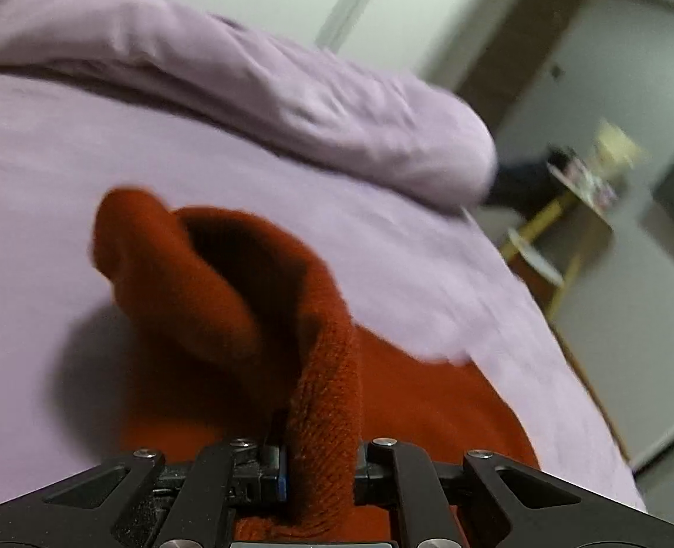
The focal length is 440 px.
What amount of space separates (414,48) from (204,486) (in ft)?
7.169

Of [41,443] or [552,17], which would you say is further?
[552,17]

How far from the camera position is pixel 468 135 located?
0.839 meters

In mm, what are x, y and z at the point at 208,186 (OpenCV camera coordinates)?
(-147, -103, 488)

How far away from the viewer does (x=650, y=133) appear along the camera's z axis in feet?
6.045

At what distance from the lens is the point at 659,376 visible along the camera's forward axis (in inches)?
58.86

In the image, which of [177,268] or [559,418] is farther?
[559,418]

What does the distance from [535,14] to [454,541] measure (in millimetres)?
3927

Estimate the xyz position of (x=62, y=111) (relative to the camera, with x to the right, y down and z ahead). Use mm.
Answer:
(-354, -225, 469)

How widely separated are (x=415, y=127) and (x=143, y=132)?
509mm

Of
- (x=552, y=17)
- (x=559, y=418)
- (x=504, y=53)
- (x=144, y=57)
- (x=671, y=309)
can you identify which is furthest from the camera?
(x=504, y=53)

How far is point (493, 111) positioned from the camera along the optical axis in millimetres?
3142

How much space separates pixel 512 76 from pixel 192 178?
3.300 metres

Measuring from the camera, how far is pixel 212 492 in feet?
0.246

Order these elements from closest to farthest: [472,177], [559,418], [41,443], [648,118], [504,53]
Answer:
[41,443]
[559,418]
[472,177]
[648,118]
[504,53]

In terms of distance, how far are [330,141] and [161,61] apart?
0.304m

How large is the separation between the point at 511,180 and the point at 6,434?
2496mm

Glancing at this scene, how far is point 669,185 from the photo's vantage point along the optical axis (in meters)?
1.614

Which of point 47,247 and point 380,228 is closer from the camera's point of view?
point 47,247

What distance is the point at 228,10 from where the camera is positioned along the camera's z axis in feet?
5.425

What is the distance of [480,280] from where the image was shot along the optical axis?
678 mm

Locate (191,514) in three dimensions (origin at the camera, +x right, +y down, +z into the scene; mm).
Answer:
(-25, 42, 66)

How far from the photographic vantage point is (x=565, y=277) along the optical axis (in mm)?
2087
